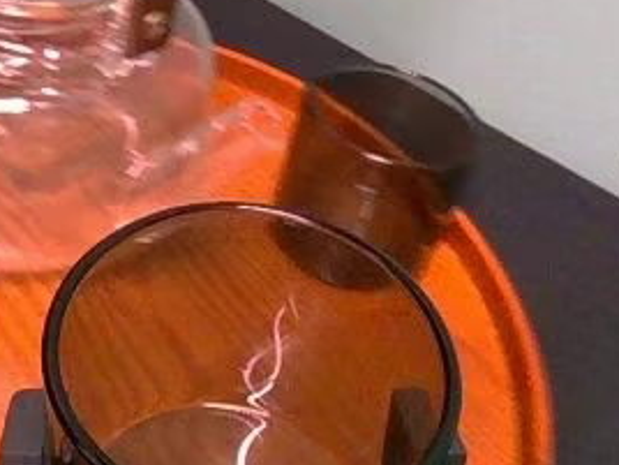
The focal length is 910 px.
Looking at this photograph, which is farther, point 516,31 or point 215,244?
point 516,31

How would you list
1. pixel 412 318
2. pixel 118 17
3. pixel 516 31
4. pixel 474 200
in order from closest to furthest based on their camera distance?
pixel 412 318
pixel 118 17
pixel 474 200
pixel 516 31

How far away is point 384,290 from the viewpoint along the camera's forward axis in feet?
0.597

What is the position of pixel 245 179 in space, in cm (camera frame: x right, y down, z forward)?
(-2.7, -2.2, 37.9)

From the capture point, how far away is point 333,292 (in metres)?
0.188

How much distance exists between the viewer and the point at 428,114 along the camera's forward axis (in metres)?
0.353

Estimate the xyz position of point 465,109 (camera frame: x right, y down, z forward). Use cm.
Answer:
(5.7, -4.6, 34.5)

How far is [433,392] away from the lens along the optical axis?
0.173 m

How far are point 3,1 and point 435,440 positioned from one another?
18.3 cm

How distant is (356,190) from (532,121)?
18.5 cm

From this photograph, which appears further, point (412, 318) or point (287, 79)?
point (287, 79)

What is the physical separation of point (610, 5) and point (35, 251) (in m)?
0.288

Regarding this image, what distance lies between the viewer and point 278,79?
425 mm

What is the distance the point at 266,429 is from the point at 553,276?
219 mm

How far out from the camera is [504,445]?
304mm

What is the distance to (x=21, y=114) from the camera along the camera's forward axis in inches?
10.52

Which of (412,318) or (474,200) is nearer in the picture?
(412,318)

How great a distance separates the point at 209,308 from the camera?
0.624ft

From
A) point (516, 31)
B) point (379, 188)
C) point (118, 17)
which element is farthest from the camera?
point (516, 31)

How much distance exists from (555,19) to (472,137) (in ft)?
0.474

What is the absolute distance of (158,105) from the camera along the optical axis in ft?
0.932

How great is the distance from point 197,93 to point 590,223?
0.695ft

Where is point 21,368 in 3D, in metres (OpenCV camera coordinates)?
(-0.089, 0.042, 0.276)
